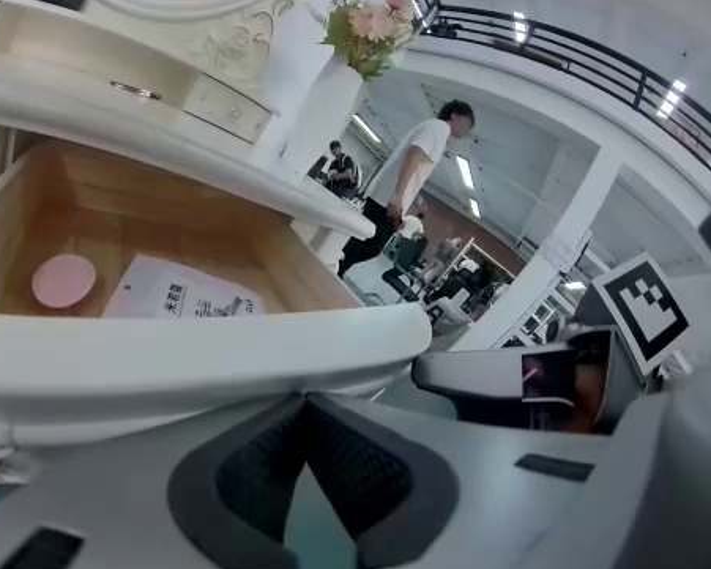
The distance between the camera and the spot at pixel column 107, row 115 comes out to 3.2 inches.
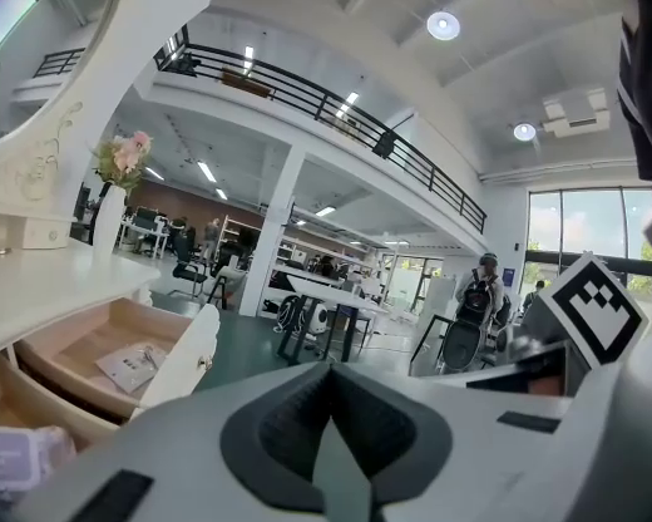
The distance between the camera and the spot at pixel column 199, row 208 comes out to 185.0 inches.
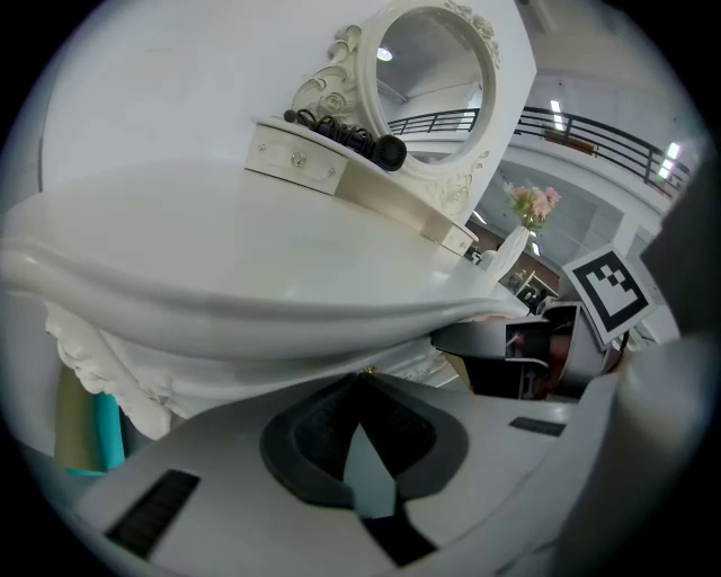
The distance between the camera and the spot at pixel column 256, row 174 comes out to 8.5 inches.
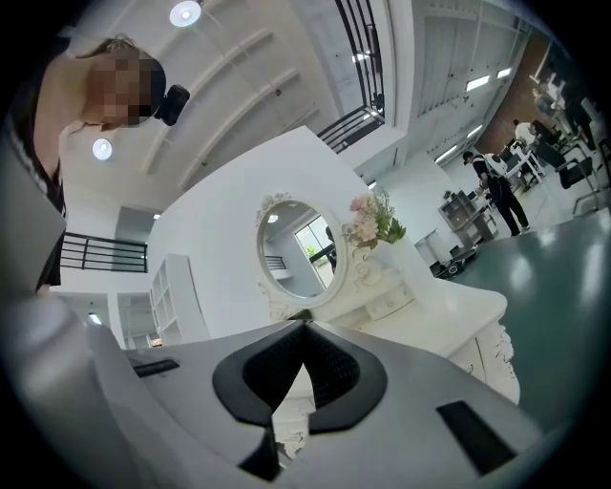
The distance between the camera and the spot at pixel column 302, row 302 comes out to 27.3 inches.
